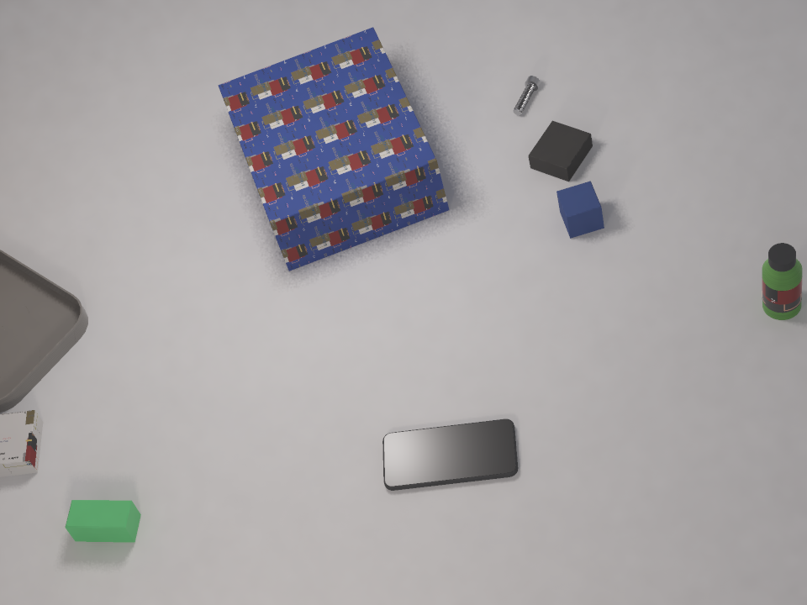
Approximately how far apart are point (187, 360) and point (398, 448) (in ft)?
0.994

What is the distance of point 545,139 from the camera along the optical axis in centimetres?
208.7

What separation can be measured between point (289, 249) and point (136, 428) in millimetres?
283

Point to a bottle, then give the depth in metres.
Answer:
[782, 282], 1.849 metres

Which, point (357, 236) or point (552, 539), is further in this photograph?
point (357, 236)

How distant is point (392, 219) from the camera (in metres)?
2.061

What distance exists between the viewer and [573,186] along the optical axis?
6.612 feet

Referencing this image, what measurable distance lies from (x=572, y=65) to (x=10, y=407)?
32.94 inches

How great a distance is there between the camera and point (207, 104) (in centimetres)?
226.5

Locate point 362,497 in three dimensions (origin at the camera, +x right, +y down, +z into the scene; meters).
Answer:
(-0.045, 0.217, 1.869)

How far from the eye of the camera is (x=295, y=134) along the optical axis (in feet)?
6.792

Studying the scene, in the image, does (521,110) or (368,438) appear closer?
(368,438)

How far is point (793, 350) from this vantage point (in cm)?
187.8

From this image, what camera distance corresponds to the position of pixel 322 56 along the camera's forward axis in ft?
7.018

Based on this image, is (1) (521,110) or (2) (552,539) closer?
(2) (552,539)

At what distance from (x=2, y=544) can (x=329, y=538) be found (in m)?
0.384

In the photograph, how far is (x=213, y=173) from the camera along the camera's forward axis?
2190 mm

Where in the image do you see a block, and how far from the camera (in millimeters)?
[102,521], 1867 millimeters

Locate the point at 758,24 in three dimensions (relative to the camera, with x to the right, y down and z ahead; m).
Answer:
(0.460, -0.360, 2.170)
